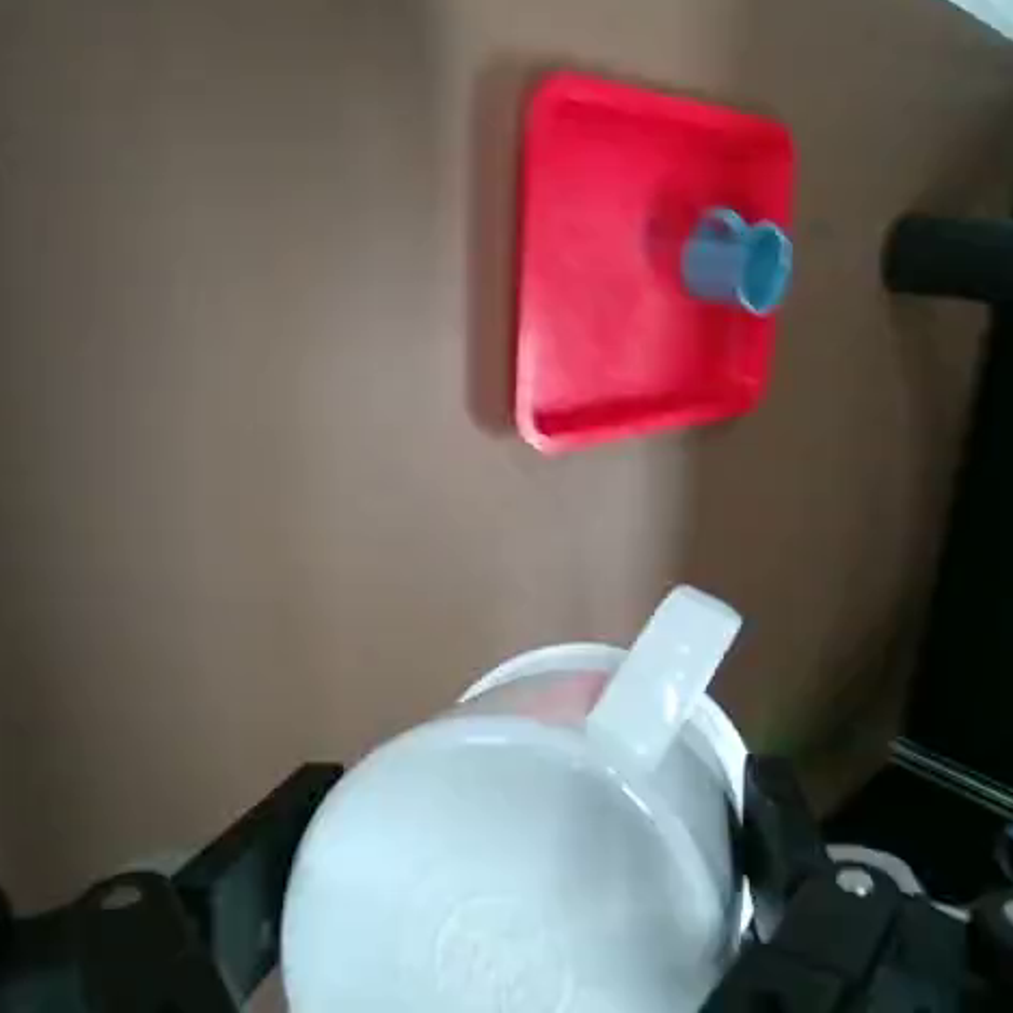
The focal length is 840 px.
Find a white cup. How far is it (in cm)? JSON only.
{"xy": [525, 856], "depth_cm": 11.4}
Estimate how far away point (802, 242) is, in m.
0.881
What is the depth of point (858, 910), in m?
0.095
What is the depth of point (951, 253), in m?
0.979
